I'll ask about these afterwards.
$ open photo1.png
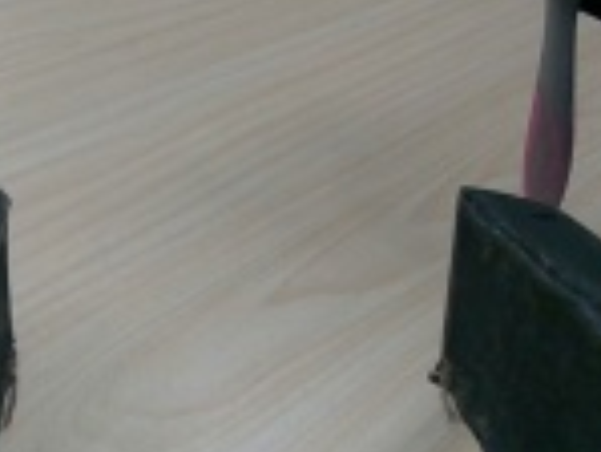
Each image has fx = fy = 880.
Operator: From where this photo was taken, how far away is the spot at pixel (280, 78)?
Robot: 415 mm
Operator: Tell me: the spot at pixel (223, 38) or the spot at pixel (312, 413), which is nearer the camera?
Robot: The spot at pixel (312, 413)
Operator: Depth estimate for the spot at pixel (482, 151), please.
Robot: 406 mm
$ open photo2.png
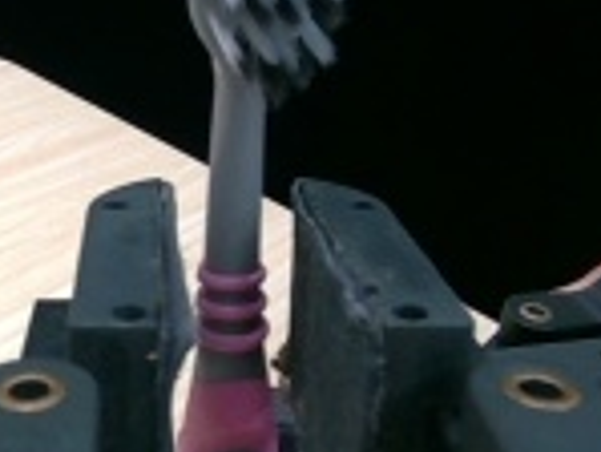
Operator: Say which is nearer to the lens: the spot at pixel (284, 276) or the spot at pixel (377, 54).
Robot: The spot at pixel (284, 276)
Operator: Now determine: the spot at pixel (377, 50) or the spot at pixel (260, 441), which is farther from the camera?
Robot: The spot at pixel (377, 50)
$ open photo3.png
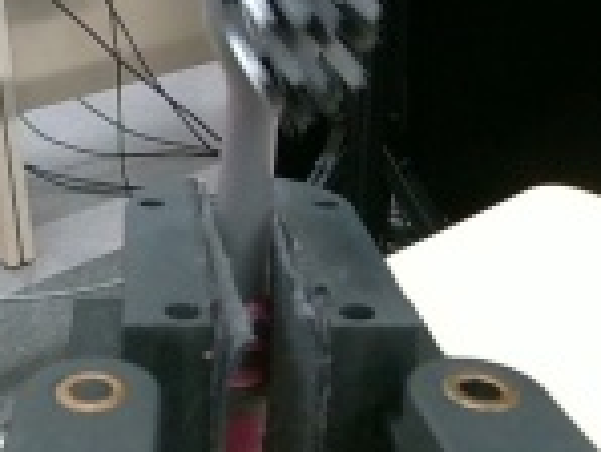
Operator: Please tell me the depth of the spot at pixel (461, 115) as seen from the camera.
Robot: 1463 mm
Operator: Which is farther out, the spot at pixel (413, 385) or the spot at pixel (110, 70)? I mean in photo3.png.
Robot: The spot at pixel (110, 70)
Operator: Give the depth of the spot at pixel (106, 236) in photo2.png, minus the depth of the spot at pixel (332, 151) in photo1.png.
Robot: -285 mm
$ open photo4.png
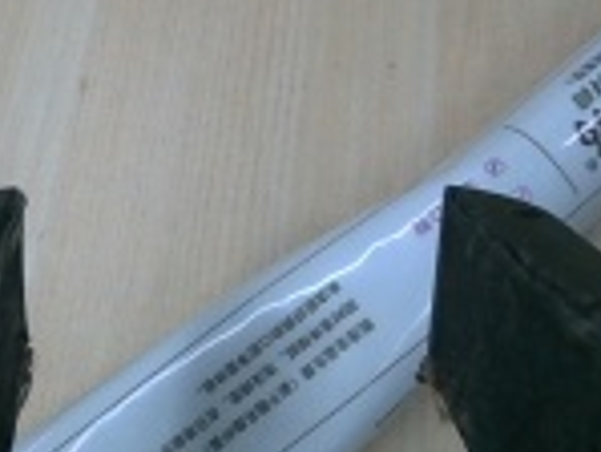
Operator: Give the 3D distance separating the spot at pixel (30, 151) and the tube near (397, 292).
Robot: 90 mm
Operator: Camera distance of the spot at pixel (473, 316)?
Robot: 95 mm
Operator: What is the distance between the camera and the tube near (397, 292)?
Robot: 155 mm
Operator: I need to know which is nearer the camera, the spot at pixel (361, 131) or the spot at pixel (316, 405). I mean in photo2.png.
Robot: The spot at pixel (316, 405)
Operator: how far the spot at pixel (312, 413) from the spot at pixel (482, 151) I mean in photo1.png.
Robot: 183 mm
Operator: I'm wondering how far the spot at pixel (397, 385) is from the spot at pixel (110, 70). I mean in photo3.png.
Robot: 1701 mm
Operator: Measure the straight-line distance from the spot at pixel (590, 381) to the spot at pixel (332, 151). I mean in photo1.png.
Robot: 302 mm
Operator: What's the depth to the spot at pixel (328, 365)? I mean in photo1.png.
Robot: 283 mm
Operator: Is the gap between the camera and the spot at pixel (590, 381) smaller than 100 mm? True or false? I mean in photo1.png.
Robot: True
